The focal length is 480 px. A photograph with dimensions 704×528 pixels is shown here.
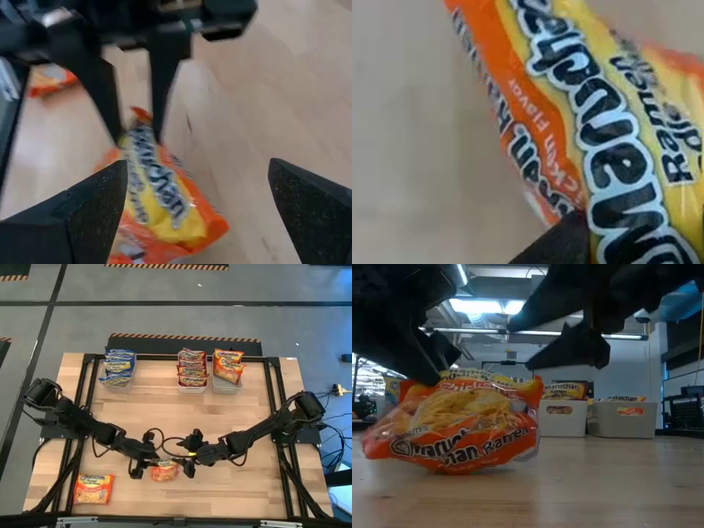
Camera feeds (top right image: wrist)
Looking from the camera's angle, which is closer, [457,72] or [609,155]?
[609,155]

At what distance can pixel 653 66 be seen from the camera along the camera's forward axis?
129 millimetres

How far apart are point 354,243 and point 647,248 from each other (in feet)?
0.369

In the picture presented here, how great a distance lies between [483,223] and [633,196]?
0.084 metres

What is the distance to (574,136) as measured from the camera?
113 mm

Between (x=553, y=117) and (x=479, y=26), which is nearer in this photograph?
(x=553, y=117)

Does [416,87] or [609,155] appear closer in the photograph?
[609,155]

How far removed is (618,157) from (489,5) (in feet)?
0.193

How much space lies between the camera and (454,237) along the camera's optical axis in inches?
6.77

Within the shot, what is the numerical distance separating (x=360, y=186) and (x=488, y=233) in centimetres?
4.9

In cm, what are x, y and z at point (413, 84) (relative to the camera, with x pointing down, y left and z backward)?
(-1.9, 4.5, -20.5)

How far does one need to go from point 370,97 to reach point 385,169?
0.109ft

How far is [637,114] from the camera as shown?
112 millimetres

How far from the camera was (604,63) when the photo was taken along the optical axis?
0.122 meters

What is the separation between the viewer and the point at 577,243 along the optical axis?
0.282ft

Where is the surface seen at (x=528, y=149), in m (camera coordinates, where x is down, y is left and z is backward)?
(0.005, -0.001, -0.122)

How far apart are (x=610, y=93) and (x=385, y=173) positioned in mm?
102

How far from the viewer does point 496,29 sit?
134 mm

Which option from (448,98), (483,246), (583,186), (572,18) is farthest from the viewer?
(448,98)

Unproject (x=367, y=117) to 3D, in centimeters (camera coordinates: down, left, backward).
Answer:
(-0.6, 6.1, -19.7)

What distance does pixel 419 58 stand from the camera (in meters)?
0.212

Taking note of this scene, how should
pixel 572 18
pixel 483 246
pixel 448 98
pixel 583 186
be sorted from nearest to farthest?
pixel 583 186, pixel 572 18, pixel 483 246, pixel 448 98

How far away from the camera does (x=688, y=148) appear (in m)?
0.112
